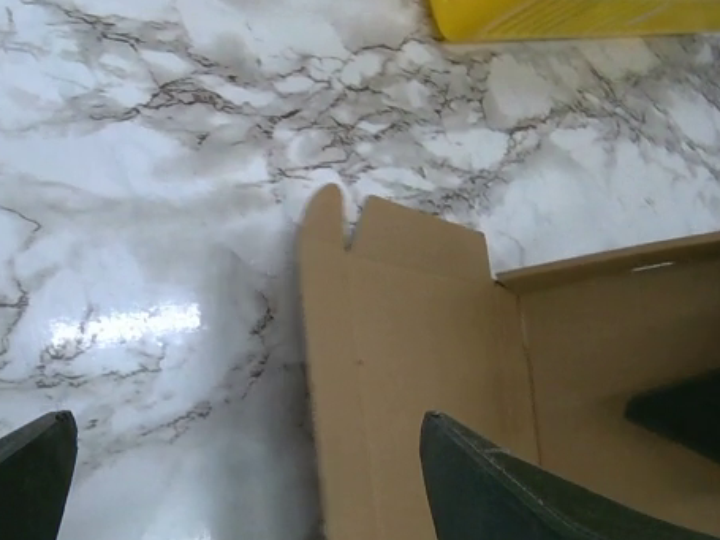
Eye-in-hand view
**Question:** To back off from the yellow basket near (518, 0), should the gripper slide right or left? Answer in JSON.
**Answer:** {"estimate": "left"}

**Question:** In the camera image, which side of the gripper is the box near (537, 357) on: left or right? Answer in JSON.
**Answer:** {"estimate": "right"}

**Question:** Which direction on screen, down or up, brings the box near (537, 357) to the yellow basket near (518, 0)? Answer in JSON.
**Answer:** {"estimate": "up"}

